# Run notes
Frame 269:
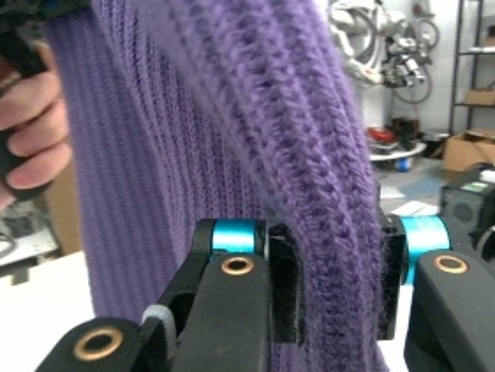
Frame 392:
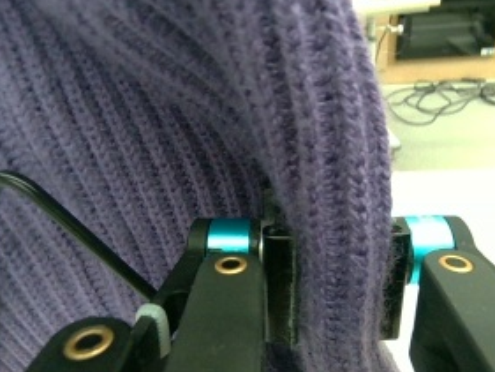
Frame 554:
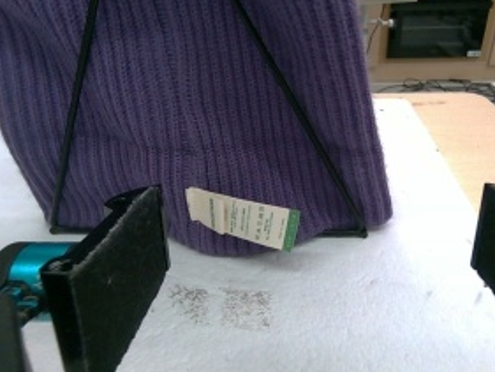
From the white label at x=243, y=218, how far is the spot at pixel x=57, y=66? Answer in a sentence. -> The real-world distance between the white label at x=243, y=218 and the spot at pixel x=57, y=66 is approximately 0.124 m.
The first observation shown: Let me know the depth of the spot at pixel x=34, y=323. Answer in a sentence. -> The spot at pixel x=34, y=323 lies at roughly 0.556 m from the camera.
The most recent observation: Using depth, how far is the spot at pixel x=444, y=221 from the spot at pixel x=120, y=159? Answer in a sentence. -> The distance from the spot at pixel x=444, y=221 to the spot at pixel x=120, y=159 is 0.192 m.
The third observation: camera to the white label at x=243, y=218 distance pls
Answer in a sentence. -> The white label at x=243, y=218 sits 0.190 m from the camera.
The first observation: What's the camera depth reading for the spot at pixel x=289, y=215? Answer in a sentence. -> Looking through the camera, the spot at pixel x=289, y=215 is about 0.082 m away.
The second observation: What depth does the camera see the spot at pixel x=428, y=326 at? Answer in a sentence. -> From the lens, the spot at pixel x=428, y=326 is about 0.066 m away.
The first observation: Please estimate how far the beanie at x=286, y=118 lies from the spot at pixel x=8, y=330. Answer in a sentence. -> The direct distance between the beanie at x=286, y=118 and the spot at pixel x=8, y=330 works out to 0.614 m.
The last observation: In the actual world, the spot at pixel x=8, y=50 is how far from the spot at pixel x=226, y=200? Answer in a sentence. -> The Euclidean distance from the spot at pixel x=8, y=50 to the spot at pixel x=226, y=200 measures 0.130 m.
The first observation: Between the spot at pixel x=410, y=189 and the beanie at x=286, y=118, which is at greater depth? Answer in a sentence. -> Out of the spot at pixel x=410, y=189 and the beanie at x=286, y=118, the one further from the camera is the spot at pixel x=410, y=189.
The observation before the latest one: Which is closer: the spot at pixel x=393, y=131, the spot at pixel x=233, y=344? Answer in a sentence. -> For the spot at pixel x=393, y=131 versus the spot at pixel x=233, y=344, closer to the camera is the spot at pixel x=233, y=344.
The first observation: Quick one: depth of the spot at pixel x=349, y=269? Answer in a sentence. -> The image puts the spot at pixel x=349, y=269 at a depth of 0.080 m.
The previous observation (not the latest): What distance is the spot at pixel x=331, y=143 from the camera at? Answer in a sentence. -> The spot at pixel x=331, y=143 lies at roughly 0.070 m from the camera.
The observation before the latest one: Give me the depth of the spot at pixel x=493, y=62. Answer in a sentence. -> From where the picture was taken, the spot at pixel x=493, y=62 is about 2.239 m away.
